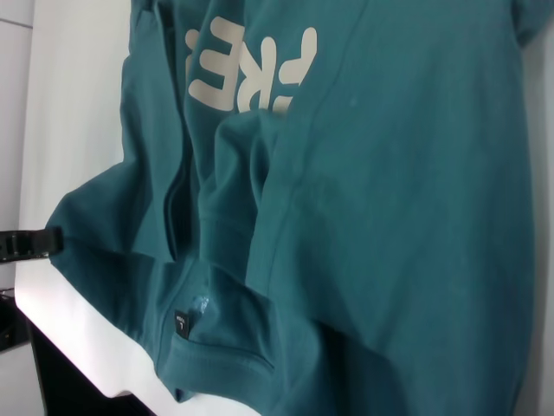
Question: Checking: how far is the letters at pixel 251,68 from my camera right now (meters)? Just the number.
Answer: 0.319

Question: Is the camera more than 0.4 meters away from the label at pixel 181,324?
Answer: no

Question: How much distance separates the camera from the dark drop at pixel 77,399 (meters)? Just the number.
Answer: 0.673

Question: Could you work out the distance between the label at pixel 181,324 and the letters at pixel 251,68 (meters)? Just the number.
Answer: 0.159

Question: The spot at pixel 450,80 is how far from the camera (meters)? Just the number.
Answer: 0.202

Question: what is distance of the spot at pixel 533,91 to the camera
Answer in meters. Just the number.
Answer: 0.192

Question: The spot at pixel 118,77 is less than 0.2 meters from camera, true?
Answer: no

